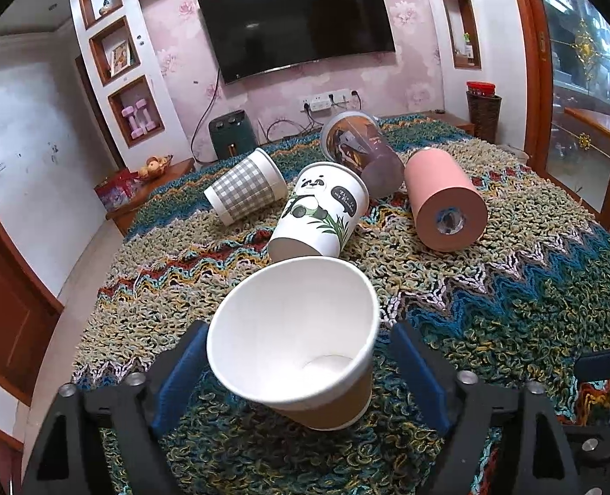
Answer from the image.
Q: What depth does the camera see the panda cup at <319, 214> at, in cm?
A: 19.6 cm
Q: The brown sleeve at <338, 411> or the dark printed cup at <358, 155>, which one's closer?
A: the brown sleeve
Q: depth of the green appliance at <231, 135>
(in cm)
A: 124.0 cm
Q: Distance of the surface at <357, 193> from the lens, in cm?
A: 22.1 cm
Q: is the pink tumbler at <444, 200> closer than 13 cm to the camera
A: no
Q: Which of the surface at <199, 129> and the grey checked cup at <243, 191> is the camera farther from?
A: the surface at <199, 129>
